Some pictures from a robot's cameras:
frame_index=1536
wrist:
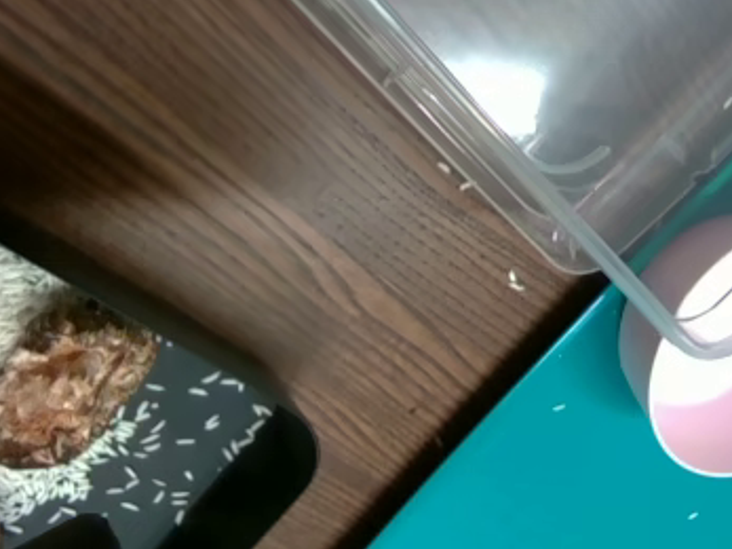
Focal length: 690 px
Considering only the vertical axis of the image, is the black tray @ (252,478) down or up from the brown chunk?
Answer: down
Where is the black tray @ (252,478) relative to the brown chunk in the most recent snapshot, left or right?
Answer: right
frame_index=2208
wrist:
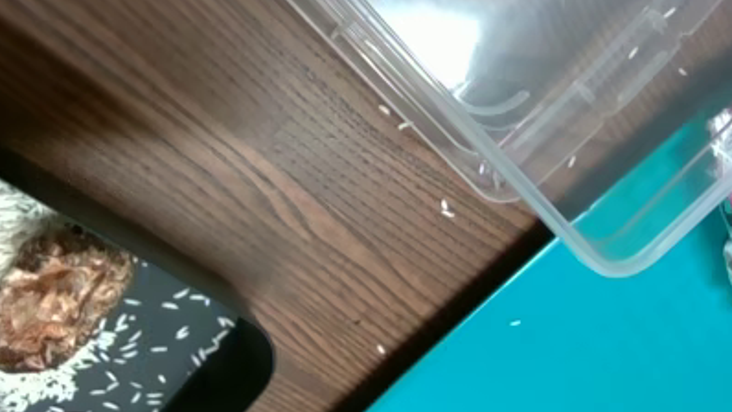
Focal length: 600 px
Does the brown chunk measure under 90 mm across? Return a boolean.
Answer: true
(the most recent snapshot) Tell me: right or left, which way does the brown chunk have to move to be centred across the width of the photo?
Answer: right
